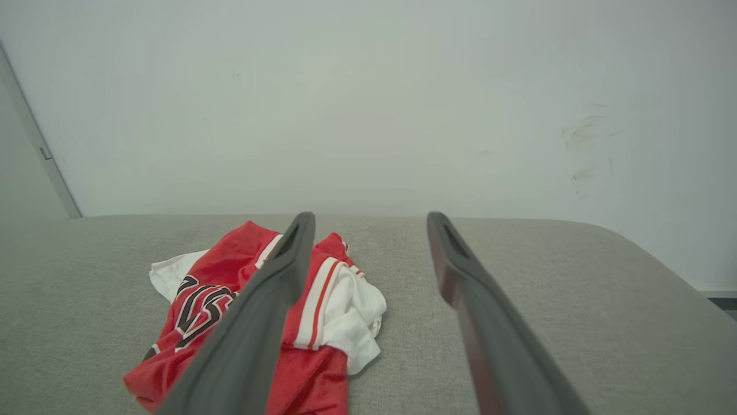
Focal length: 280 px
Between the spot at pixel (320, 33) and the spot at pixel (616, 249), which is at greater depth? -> the spot at pixel (320, 33)
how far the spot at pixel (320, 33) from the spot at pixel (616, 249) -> 64.0 cm
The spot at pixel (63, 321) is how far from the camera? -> 27.9 cm
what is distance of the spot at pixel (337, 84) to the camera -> 59.9 cm
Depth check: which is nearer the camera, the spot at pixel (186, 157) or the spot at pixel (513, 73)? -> the spot at pixel (513, 73)
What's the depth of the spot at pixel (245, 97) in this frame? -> 63.5 cm
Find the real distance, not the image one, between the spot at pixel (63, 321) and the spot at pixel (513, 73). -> 77.8 cm
